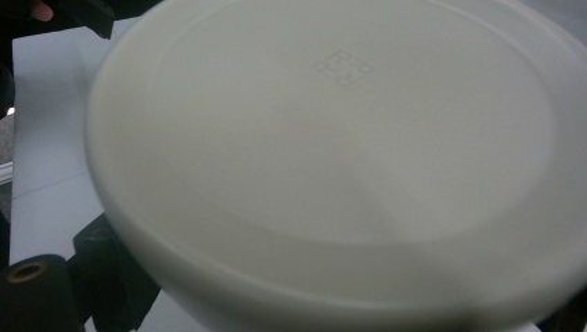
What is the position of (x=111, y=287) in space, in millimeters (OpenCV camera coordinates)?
(-39, 26, 65)

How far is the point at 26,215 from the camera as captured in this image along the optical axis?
0.681ft

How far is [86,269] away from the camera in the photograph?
0.209ft

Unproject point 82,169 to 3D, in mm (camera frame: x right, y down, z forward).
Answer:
(-165, 3, 234)

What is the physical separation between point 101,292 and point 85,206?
7.18 inches

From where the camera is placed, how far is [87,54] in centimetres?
33.6

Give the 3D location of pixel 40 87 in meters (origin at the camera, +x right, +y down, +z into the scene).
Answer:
(-0.251, -0.078, 0.297)

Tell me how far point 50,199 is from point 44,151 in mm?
55

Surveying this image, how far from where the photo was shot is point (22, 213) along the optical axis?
208 mm

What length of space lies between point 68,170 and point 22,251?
6.6cm

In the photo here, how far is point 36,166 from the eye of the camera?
0.773 ft

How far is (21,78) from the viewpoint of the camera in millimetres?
305

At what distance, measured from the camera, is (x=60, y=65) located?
0.32 meters

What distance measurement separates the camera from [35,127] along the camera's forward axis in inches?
10.33

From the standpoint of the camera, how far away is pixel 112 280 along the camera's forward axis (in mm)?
65
